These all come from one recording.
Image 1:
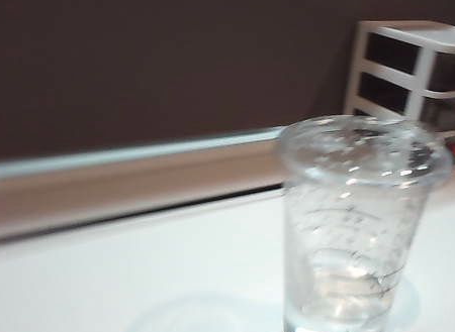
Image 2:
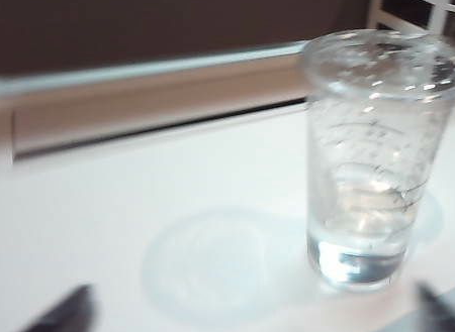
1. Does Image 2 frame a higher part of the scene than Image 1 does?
No.
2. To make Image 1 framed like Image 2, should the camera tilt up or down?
Down.
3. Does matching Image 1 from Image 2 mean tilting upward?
Yes.
